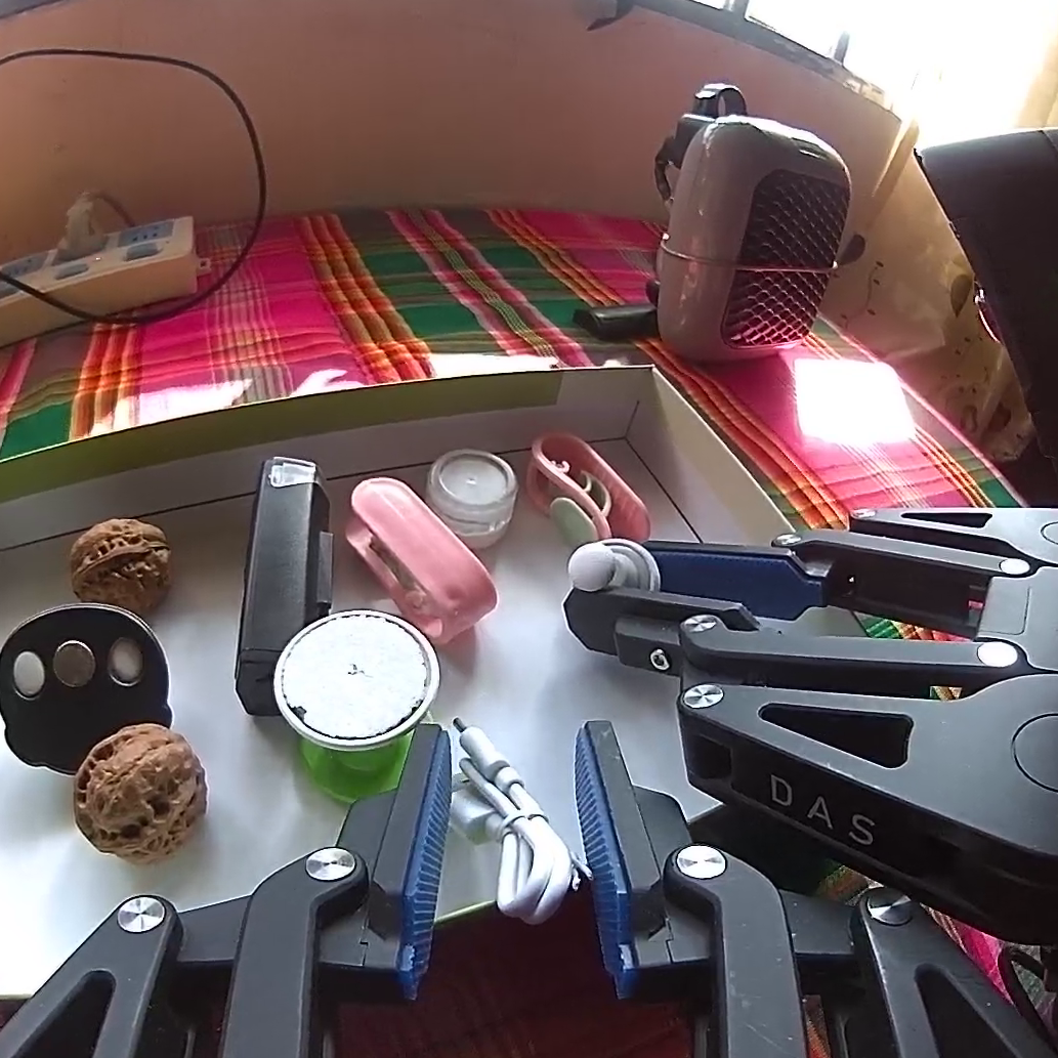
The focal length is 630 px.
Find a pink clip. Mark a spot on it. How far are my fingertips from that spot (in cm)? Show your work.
Where the fingertips would meet: at (508, 746), depth ≈ 13.1 cm
Pink clip: at (445, 590), depth ≈ 15.5 cm
Forward = object depth - fingertip depth = 15.5 - 13.1 = 2.4 cm
Right of the fingertips ≈ -1.6 cm
Down from the fingertips ≈ -3.3 cm
Total distance = sqrt(forward^2 + right^2 + down^2) = sqrt(2.4^2 + (-1.6)^2 + (-3.3)^2) = 4.4 cm
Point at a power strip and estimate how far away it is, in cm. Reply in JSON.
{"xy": [142, 266], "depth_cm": 25.7}
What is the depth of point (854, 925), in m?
0.062
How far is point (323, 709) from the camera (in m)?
0.118
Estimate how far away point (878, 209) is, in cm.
52.9
